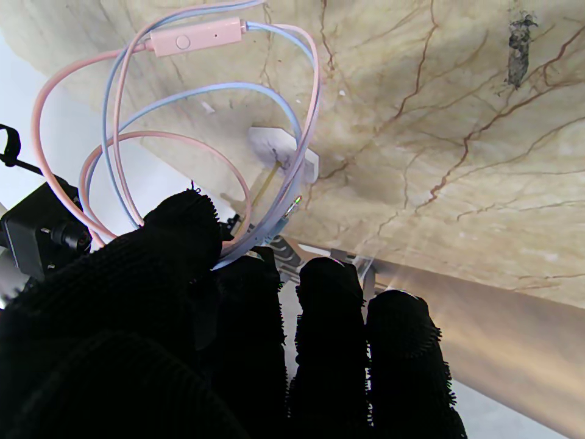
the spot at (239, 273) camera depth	126mm
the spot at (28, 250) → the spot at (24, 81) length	1472mm
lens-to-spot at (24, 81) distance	1178mm
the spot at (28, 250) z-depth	148mm
